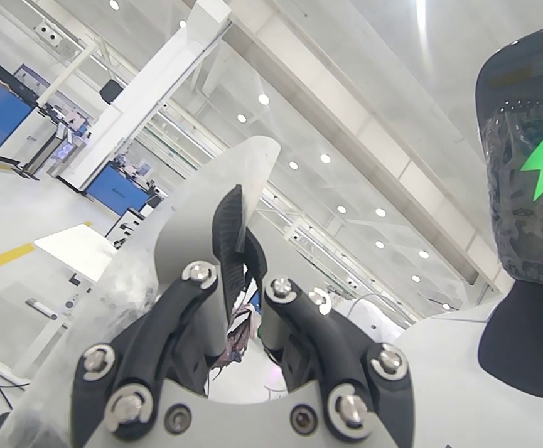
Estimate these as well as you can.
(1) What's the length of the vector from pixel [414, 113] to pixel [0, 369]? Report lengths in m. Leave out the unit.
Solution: 8.90
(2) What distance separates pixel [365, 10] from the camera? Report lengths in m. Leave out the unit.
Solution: 6.75
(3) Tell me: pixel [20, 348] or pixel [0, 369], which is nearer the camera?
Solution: pixel [0, 369]
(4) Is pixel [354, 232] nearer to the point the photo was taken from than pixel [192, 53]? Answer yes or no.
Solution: no
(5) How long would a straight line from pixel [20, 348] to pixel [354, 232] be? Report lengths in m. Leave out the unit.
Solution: 10.06
